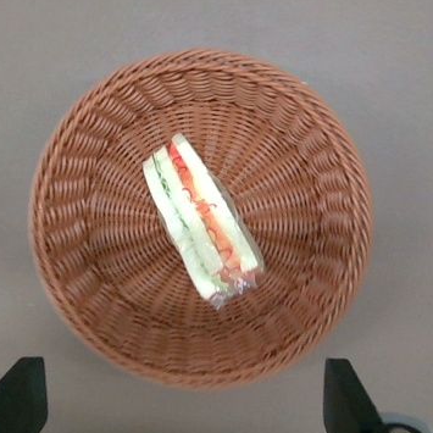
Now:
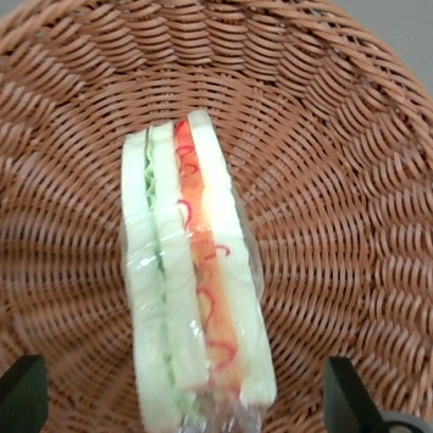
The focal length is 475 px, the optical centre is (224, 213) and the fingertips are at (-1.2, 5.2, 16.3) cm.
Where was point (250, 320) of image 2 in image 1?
[233, 232]
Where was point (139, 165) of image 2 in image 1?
[155, 177]
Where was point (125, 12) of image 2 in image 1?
[116, 98]
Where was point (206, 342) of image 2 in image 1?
[217, 251]
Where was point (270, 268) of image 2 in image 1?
[252, 207]
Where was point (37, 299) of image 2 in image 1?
[127, 273]
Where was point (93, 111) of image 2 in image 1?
[118, 155]
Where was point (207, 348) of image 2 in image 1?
[219, 253]
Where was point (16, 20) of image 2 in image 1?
[63, 126]
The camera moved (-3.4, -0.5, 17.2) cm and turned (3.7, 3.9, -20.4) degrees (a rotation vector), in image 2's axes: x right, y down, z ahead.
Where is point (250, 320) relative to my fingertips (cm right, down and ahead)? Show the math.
Match in image 1: (233, 232)
Lens distortion: small
Corrected for the turn = (233, 232) rotated by (-3.7, -3.9, 20.4) degrees = (189, 259)
Parallax in x = 189 - 250 = -61 px
Pixels from centre = 189 - 224 = -35 px
Depth = (focal length × move right - pixels from centre × move ahead) / parallax = (475 × (-3.4) - (-35) × 17.2) / (-61) = (-1615 - (-602)) / (-61) = -1013 / (-61) = 16.6 cm
Right of the camera = (x - centre x) × depth / focal length = (250 - 224) × 16.6 / 475 = 0.9 cm
Down from the camera = (y - centre y) × depth / focal length = (320 - 213) × 16.6 / 475 = 3.7 cm
From the fingertips = (right, down, depth) - fingertips = (0.9, 3.7, 16.6) - (-1.2, 5.2, 16.3) = (2.1, -1.5, 0.3) cm
Between the fingers? maybe
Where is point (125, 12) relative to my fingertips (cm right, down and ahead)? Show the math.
Match in image 1: (116, 98)
Lens distortion: small
Corrected for the turn = (116, 98) rotated by (-3.7, -3.9, 20.4) degrees = (126, 92)
Parallax in y = 92 - 12 = 80 px
Pixels from centre = 92 - 213 = -121 px
Depth = (focal length × move down - pixels from centre × move ahead) / parallax = (475 × (-0.5) - (-121) × 17.2) / 80 = (-237.5 - (-2081.2)) / 80 = 1843.7 / 80 = 23.0 cm
Right of the camera = (x - centre x) × depth / focal length = (125 - 224) × 23.0 / 475 = -4.8 cm
Down from the camera = (y - centre y) × depth / focal length = (12 - 213) × 23.0 / 475 = -9.7 cm
From the fingertips = (right, down, depth) - fingertips = (-4.8, -9.7, 23.0) - (-1.2, 5.2, 16.3) = (-3.6, -14.9, 6.7) cm
Between the fingers? no
